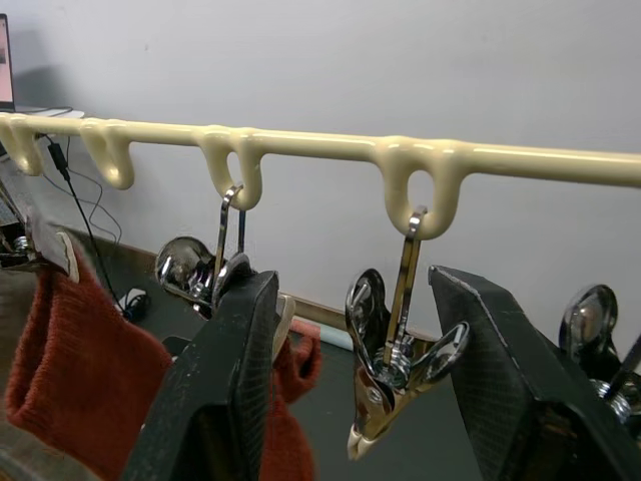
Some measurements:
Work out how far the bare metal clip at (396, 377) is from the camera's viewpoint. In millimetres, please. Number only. 92
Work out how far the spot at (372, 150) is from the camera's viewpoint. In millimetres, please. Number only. 98
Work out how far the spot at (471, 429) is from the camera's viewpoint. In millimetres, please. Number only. 76
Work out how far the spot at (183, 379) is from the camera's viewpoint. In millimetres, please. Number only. 63
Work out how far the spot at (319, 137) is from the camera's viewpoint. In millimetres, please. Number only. 105
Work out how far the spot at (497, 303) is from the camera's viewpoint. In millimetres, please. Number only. 76
